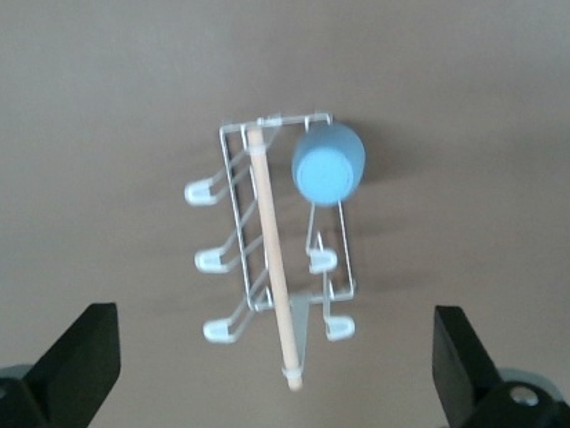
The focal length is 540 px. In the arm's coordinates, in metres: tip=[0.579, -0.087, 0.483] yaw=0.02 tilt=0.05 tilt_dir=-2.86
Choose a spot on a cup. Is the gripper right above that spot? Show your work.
Cup: at (329, 159)
Where the gripper would land: (316, 167)
Offset right in the picture ≈ 0.012 m
Offset up in the picture ≈ 0.008 m
Picture right, in the arm's axes = (cos(yaw), sin(yaw)) = (cos(0.02), sin(0.02)) = (1.000, 0.020)
Picture up, in the arm's axes = (-sin(yaw), cos(yaw)) = (-0.020, 1.000)
Move = offset right × picture right + offset up × picture up = 0.012 × (1.000, 0.020) + 0.008 × (-0.020, 1.000) = (0.012, 0.008) m
Goal = tip + move = (0.579, -0.087) + (0.012, 0.008) = (0.591, -0.079) m
Length of the move = √(0.012² + 0.008²) = 0.014 m
Lined up (within 0.02 m)? 0.014 < 0.02, so yes
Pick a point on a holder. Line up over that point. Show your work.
Holder: at (272, 239)
Where the gripper would land: (316, 167)
Offset right in the picture ≈ -0.039 m
Offset up in the picture ≈ -0.063 m
Picture right, in the arm's axes = (cos(yaw), sin(yaw)) = (cos(0.02), sin(0.02)) = (1.000, 0.020)
Picture up, in the arm's axes = (-sin(yaw), cos(yaw)) = (-0.020, 1.000)
Move = offset right × picture right + offset up × picture up = -0.039 × (1.000, 0.020) + (-0.063) × (-0.020, 1.000) = (-0.038, -0.064) m
Goal = tip + move = (0.579, -0.087) + (-0.038, -0.064) = (0.541, -0.151) m
Length of the move = √((-0.038)² + (-0.064)²) = 0.074 m
Lined up to begin with (within 0.02 m)? 0.074 ≥ 0.02, so no
